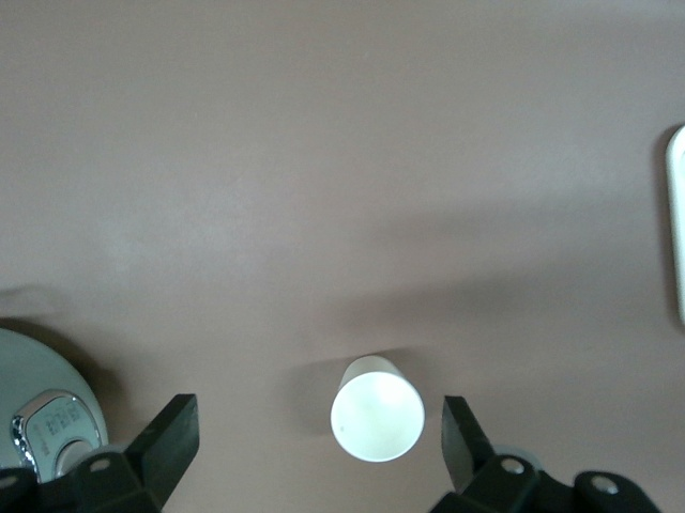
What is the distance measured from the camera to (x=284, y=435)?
1.401 feet

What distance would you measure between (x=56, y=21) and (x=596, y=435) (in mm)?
680

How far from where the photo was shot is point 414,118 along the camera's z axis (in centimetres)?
40.6

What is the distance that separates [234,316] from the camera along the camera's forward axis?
417 mm

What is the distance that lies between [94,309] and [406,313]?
1.027 ft

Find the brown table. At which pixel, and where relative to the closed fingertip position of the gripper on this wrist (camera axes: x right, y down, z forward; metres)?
[321, 160], offset (-0.013, -0.161, 0.243)

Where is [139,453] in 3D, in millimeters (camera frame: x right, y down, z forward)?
(-57, 54, 115)

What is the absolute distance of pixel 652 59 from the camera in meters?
0.406

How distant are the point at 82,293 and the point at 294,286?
0.696ft

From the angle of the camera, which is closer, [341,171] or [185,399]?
[185,399]

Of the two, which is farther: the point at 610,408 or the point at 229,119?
the point at 610,408

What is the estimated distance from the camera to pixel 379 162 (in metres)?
0.408

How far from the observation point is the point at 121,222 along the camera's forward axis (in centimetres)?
40.7

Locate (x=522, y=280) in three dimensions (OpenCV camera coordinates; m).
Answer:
(0.179, 0.020, 0.419)

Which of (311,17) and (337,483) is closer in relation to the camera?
(311,17)

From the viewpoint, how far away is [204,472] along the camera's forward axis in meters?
0.428

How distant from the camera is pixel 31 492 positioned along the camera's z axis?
0.099 m

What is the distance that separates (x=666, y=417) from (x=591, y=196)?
24.8cm
